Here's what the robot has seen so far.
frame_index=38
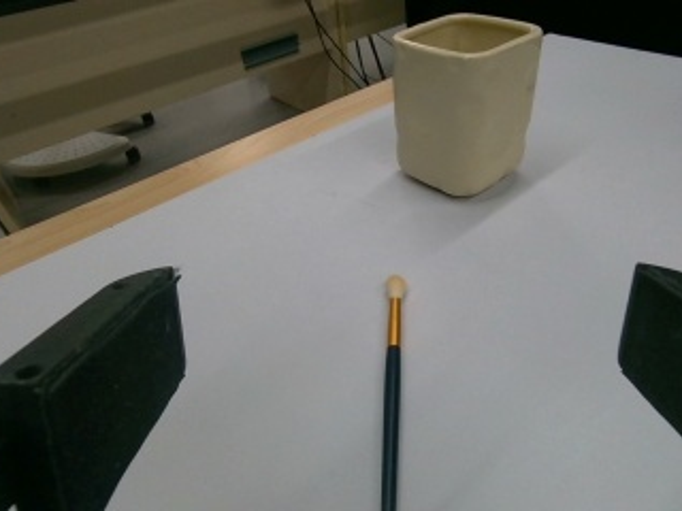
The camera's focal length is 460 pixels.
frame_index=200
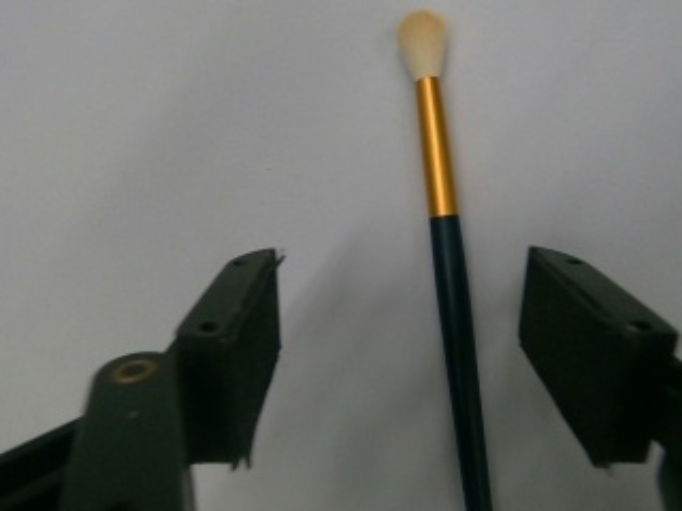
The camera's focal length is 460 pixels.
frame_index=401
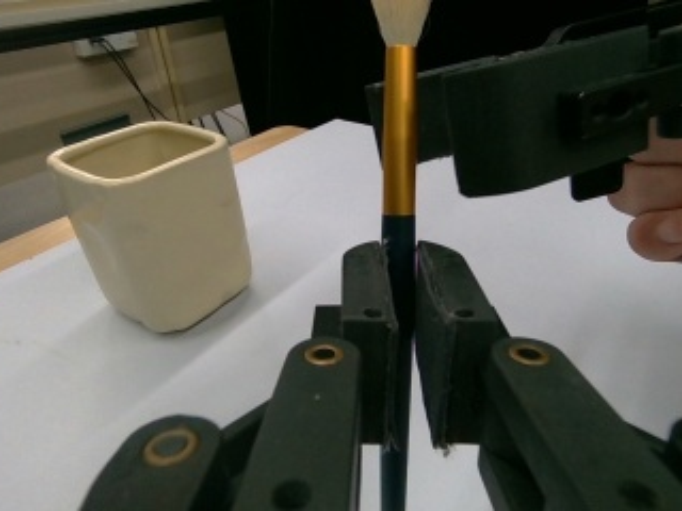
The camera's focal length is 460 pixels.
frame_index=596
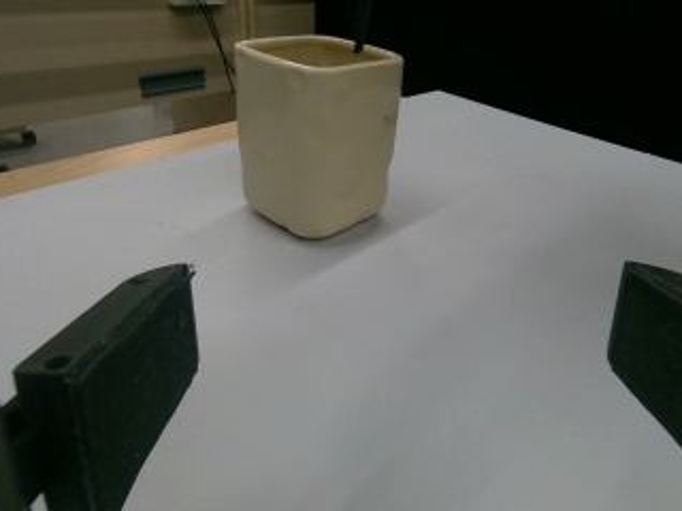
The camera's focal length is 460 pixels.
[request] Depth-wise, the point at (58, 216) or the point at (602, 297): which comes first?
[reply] point at (602, 297)
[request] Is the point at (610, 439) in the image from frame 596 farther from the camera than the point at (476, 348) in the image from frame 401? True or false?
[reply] true
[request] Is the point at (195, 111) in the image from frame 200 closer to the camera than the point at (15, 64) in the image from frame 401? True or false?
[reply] true
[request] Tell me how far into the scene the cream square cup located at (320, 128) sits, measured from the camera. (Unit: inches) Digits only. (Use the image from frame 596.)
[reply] 9.9
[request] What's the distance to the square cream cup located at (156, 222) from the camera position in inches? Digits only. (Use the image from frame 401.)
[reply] 9.7
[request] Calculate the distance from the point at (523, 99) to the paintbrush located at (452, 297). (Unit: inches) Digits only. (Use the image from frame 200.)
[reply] 2.1
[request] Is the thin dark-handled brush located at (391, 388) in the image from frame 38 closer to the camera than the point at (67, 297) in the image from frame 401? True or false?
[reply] true
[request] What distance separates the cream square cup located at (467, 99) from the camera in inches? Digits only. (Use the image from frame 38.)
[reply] 11.5
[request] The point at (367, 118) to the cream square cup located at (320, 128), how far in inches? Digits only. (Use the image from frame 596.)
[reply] 1.3
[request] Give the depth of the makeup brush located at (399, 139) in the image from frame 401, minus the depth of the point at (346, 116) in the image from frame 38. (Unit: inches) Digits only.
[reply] -17.4
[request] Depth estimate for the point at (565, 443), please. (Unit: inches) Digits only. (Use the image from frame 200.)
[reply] 4.4
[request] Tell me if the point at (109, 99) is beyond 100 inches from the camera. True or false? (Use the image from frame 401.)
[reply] false
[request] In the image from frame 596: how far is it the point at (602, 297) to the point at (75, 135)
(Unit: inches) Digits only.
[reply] 86.2
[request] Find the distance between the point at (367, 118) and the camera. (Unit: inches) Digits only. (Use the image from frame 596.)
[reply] 10.6
